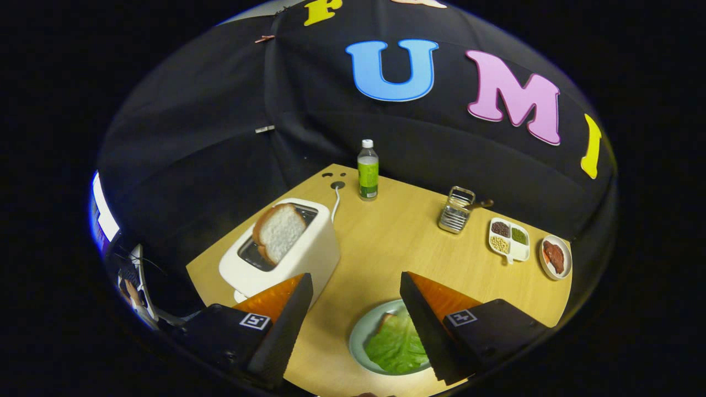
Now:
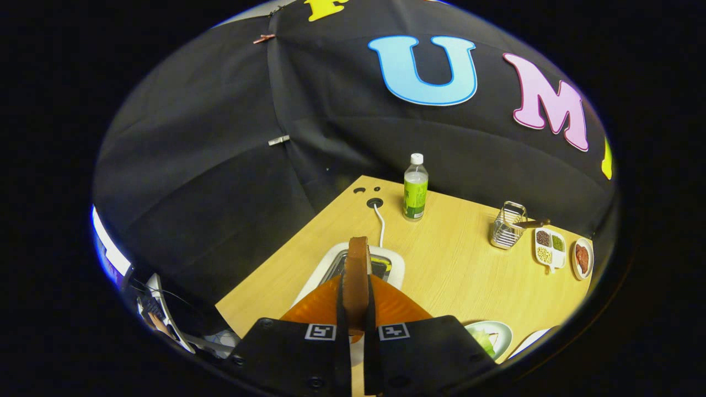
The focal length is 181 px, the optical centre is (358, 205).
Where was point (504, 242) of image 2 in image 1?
[452, 225]
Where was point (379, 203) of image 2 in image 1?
[341, 185]
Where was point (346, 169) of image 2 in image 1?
[319, 157]
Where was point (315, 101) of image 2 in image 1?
[299, 97]
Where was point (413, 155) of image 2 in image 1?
[364, 140]
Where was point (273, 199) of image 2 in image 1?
[253, 181]
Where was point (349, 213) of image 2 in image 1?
[313, 192]
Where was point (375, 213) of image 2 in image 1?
[335, 193]
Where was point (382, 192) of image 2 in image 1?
[346, 177]
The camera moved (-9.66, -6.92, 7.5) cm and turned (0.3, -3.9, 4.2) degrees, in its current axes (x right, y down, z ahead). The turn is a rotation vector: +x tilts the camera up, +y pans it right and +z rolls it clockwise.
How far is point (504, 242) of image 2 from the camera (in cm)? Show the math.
In image 1: (452, 225)
Lens distortion: too large to triangulate
Depth by eye ≈ 35.1 cm
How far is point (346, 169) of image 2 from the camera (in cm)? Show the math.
In image 1: (319, 157)
Lens distortion: too large to triangulate
Depth by eye ≈ 81.8 cm
